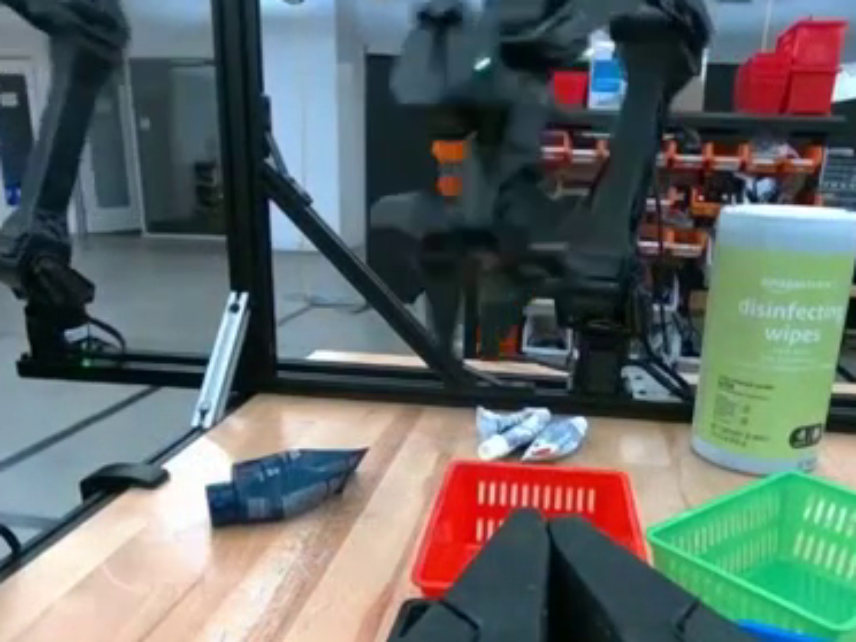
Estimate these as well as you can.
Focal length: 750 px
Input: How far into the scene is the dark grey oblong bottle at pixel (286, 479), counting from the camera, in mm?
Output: 542
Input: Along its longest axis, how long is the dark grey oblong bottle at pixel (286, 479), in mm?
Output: 106
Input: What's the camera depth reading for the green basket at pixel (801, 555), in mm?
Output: 485
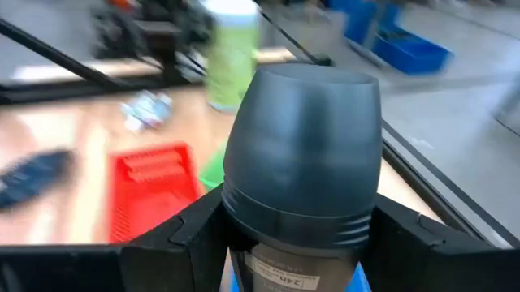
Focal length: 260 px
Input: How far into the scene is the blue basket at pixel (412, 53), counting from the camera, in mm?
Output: 2956
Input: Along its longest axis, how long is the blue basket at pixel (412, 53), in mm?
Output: 764
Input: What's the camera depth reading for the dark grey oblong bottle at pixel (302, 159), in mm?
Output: 67
